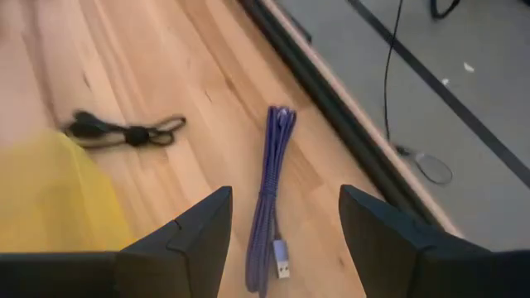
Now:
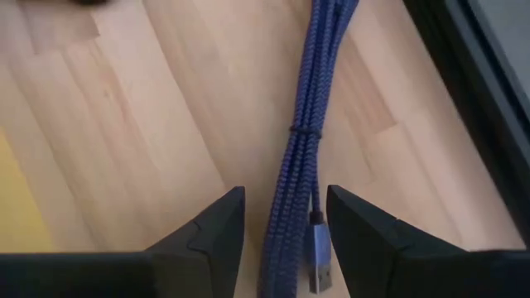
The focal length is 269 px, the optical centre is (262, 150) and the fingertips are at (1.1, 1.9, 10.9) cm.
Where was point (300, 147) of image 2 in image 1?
[264, 202]
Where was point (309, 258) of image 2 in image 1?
[273, 258]
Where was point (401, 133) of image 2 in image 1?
[327, 188]
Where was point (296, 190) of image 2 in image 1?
[264, 224]
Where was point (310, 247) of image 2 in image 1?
[273, 252]
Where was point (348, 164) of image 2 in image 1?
[295, 209]
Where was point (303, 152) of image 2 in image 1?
[266, 204]
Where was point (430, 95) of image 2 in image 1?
[344, 165]
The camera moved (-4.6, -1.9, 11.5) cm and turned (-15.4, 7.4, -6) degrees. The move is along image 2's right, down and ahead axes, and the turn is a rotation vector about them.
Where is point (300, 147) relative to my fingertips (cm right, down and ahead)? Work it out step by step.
Match in image 1: (264, 202)
Lens distortion: small
With the camera's turn undone = (264, 202) rotated by (15.4, -7.4, 6) degrees = (228, 127)
Parallax in x = 228 − 300 = -72 px
Pixels from centre = 228 − 262 = -34 px
Depth = (focal length × move right − pixels from centre × move ahead) / parallax = (269 × (-4.6) − (-34) × 11.5) / (-72) = (-1237.4 − (-391)) / (-72) = -846.4 / (-72) = 11.8 cm
Right of the camera = (x − centre x) × depth / focal length = (300 − 262) × 11.8 / 269 = 1.7 cm
Down from the camera = (y − centre y) × depth / focal length = (147 − 150) × 11.8 / 269 = -0.1 cm
Offset = (right, down, depth) − fingertips = (1.7, -0.1, 11.8) − (1.1, 1.9, 10.9) = (0.6, -2.0, 0.9) cm
Would closing now pinch that exact spot? no
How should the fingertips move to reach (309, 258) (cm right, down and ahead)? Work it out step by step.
Match in image 1: (273, 258)
Lens distortion: small
With the camera's turn undone = (273, 258) rotated by (15.4, -7.4, 6) degrees = (231, 180)
Parallax in x = 231 − 309 = -78 px
Pixels from centre = 231 − 262 = -31 px
Depth = (focal length × move right − pixels from centre × move ahead) / parallax = (269 × (-4.6) − (-31) × 11.5) / (-78) = (-1237.4 − (-356.5)) / (-78) = -880.9 / (-78) = 11.3 cm
Right of the camera = (x − centre x) × depth / focal length = (309 − 262) × 11.3 / 269 = 2.0 cm
Down from the camera = (y − centre y) × depth / focal length = (258 − 150) × 11.3 / 269 = 4.5 cm
Offset = (right, down, depth) − fingertips = (2.0, 4.5, 11.3) − (1.1, 1.9, 10.9) = (0.9, 2.6, 0.4) cm
Would closing now pinch that exact spot? no
